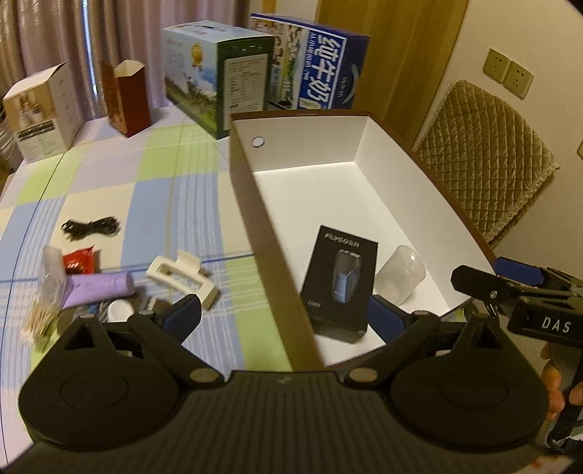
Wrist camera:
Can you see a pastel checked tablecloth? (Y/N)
Y.
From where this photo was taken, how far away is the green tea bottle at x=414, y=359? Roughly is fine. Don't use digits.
Not in view.
